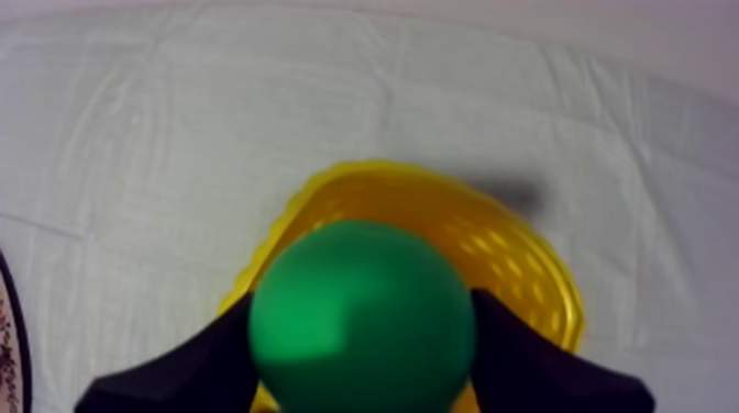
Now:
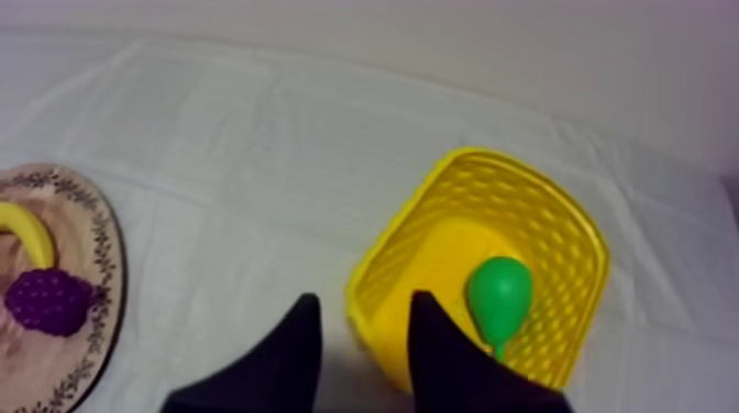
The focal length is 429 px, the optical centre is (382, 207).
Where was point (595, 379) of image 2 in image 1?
out of view
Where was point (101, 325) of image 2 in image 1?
[13, 387]
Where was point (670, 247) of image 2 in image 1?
[694, 230]
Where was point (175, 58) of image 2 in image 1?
[40, 45]
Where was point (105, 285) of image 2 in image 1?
[6, 344]
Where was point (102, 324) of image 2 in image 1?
[13, 386]
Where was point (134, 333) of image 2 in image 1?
[43, 389]
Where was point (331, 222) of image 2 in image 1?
[207, 247]
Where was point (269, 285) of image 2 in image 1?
[150, 333]
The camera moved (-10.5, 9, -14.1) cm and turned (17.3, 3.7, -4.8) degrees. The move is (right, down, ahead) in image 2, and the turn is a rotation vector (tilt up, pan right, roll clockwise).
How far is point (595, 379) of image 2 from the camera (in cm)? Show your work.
Match in image 1: out of view, so can't triangulate
Depth by eye ~ 37.0 cm
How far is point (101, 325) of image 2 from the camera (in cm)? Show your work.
Match in image 1: (13, 387)
Lens distortion: too large to triangulate
Depth by eye ~ 31.6 cm
